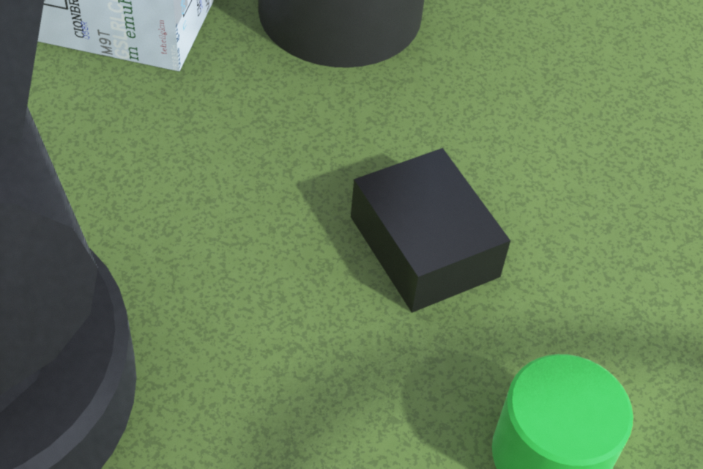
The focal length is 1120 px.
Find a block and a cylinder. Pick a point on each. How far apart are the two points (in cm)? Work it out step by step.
Block: pixel (428, 229), depth ≈ 41.3 cm
Cylinder: pixel (562, 417), depth ≈ 35.5 cm
Gap across the image ≈ 7.1 cm
Depth gap = 41.3 - 35.5 = 5.8 cm
Straight-line distance = √(gap across the image² + depth gap²) = √(7.1² + 5.8²) = 9.2 cm
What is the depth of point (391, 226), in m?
0.413
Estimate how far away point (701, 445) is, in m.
0.391
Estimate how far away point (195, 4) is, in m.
0.490
